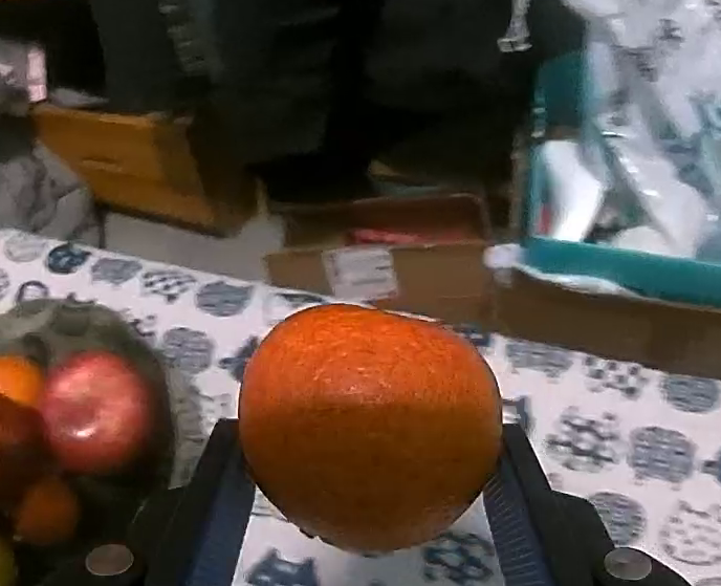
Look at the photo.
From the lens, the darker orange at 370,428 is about 98 millimetres away.
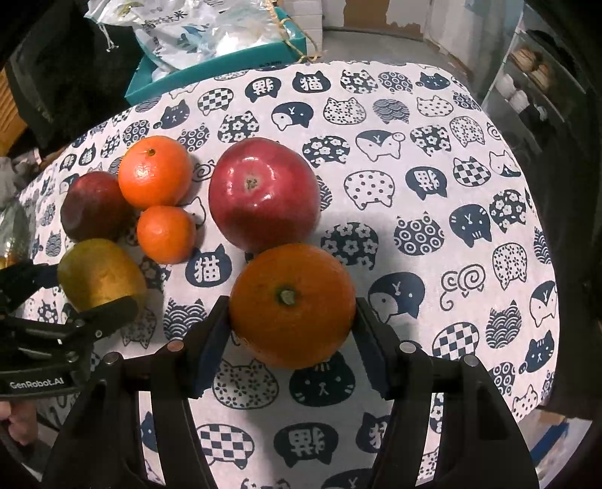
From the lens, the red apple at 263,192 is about 118 millimetres away.
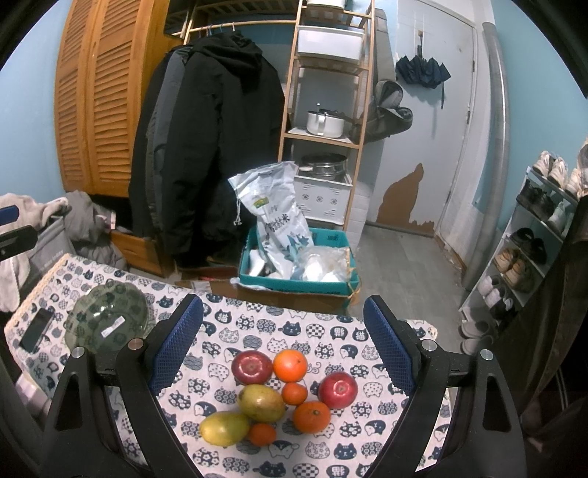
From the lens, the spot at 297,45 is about 597 millimetres away.
